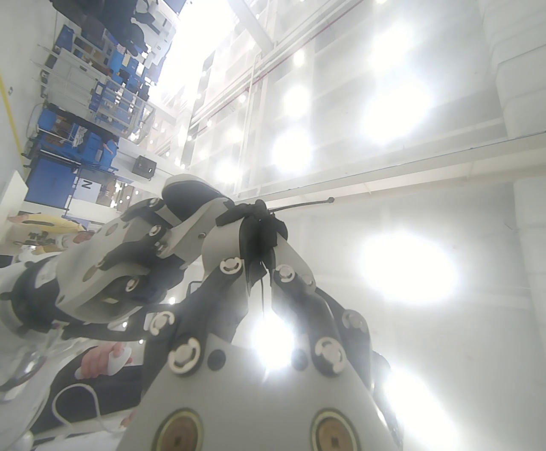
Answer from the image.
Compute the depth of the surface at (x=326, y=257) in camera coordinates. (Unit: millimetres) 5803 millimetres or so.
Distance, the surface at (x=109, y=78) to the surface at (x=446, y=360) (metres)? They're about 9.632 metres apart.
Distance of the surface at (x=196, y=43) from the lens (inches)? 367.2 inches.
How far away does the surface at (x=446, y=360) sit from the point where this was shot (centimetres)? The surface at (x=446, y=360) sits about 377.2 centimetres away.
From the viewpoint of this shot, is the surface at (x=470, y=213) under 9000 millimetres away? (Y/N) Y.
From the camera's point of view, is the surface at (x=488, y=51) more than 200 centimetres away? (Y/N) Y.
